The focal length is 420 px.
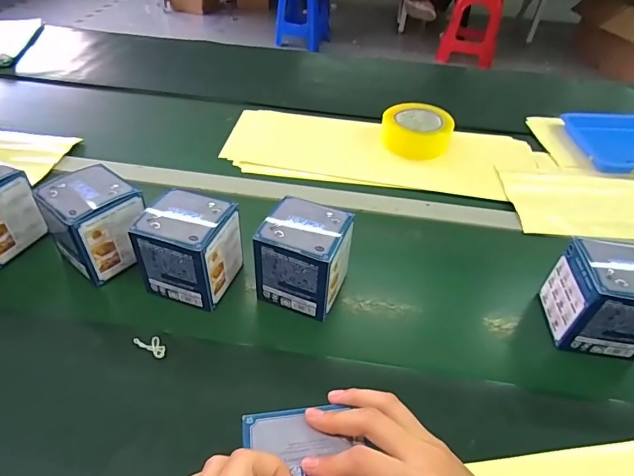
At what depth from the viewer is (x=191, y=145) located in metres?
0.708

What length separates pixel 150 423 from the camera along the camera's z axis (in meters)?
0.364

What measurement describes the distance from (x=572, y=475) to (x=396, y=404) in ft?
0.800

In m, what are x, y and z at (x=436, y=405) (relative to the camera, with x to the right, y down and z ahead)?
(0.111, 0.155, 0.384)

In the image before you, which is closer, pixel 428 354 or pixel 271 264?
pixel 271 264

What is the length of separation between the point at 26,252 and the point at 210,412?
30.4 centimetres

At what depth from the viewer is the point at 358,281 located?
595 mm

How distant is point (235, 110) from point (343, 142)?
22.1 cm

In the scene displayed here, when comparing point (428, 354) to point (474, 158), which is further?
point (474, 158)

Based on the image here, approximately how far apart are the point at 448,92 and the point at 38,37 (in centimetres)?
118.0

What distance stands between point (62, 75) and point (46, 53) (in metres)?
0.128

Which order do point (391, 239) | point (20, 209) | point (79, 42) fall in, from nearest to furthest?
point (20, 209), point (391, 239), point (79, 42)

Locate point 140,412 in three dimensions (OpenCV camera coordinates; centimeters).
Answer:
(-15.6, 15.3, 36.7)

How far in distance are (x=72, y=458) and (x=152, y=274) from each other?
175 mm

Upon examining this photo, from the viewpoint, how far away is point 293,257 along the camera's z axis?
0.403 meters

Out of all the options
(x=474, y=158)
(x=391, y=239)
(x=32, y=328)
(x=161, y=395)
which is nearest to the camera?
(x=161, y=395)

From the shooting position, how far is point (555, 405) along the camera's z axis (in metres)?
0.405

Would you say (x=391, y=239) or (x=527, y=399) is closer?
(x=527, y=399)

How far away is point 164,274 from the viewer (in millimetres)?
433

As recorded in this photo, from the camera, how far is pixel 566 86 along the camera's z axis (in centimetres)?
115.6

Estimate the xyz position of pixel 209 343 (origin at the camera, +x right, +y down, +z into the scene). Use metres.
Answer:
(-0.111, 0.109, 0.430)

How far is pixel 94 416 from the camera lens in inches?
13.89

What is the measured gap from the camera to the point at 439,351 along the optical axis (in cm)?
62.6
